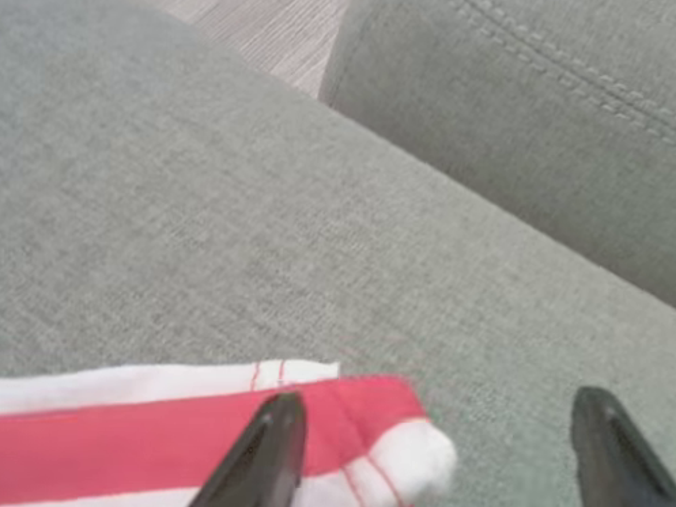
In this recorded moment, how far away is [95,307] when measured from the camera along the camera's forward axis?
154 millimetres

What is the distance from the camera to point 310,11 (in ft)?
2.516

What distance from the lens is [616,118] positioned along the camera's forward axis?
0.262 meters

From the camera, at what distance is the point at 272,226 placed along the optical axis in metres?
0.175

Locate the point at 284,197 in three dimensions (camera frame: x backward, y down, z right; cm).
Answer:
(-18.2, -1.4, -1.3)

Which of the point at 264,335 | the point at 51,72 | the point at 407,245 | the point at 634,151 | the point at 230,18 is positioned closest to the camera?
the point at 264,335

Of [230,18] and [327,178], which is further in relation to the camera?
[230,18]

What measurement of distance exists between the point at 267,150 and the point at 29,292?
71mm

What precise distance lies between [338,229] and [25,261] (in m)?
0.072

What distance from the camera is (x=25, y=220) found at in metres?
0.168

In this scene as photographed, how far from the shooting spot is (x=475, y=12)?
284mm

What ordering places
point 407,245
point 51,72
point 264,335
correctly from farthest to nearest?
point 51,72 → point 407,245 → point 264,335

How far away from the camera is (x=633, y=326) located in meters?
0.169

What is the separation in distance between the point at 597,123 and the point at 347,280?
0.153 metres

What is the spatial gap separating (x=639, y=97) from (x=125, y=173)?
190 mm

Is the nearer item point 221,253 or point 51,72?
point 221,253

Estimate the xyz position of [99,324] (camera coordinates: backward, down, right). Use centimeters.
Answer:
(-15.2, 1.6, -5.1)

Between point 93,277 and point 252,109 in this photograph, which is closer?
point 93,277

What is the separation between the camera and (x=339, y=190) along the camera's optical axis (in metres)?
0.186

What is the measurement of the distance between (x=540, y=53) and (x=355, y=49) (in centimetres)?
9.1

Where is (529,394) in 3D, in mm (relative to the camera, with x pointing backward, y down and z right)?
(-151, 33, 45)

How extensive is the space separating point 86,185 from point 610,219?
0.650ft

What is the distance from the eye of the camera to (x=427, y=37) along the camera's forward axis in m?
0.296
